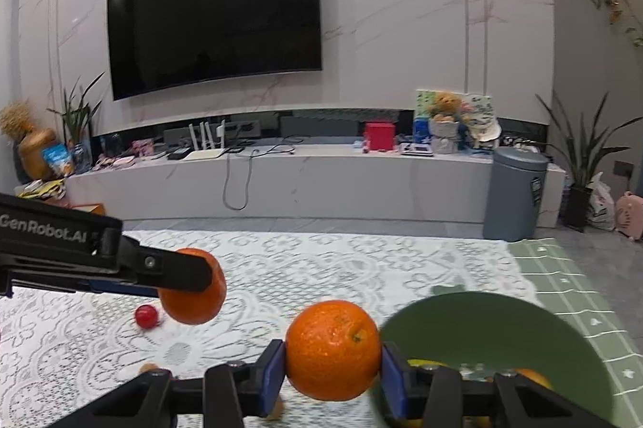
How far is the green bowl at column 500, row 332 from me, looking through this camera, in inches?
12.3in.

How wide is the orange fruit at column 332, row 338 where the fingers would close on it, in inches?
1.4in.

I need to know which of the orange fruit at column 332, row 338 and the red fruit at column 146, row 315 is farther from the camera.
The red fruit.

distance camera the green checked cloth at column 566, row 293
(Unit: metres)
0.439m.

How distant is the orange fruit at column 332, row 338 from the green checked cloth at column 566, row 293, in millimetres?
457mm.

